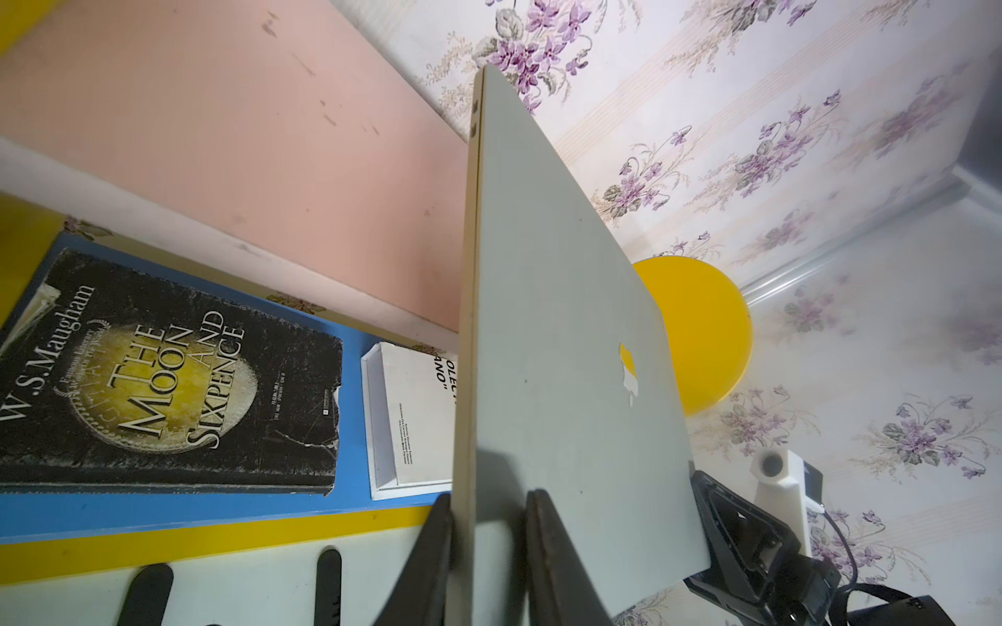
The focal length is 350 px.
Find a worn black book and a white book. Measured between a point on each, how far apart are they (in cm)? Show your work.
Worn black book: pixel (165, 387), depth: about 26.0 cm
White book: pixel (408, 381), depth: about 42.5 cm
Difference across the image: about 14.3 cm
Depth difference = 42.5 - 26.0 = 16.5 cm
Straight-line distance = sqrt(difference across the image^2 + depth difference^2) = sqrt(14.3^2 + 16.5^2) = 21.8 cm
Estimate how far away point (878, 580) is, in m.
0.549
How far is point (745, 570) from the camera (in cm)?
25.8
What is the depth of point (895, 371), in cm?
60.2
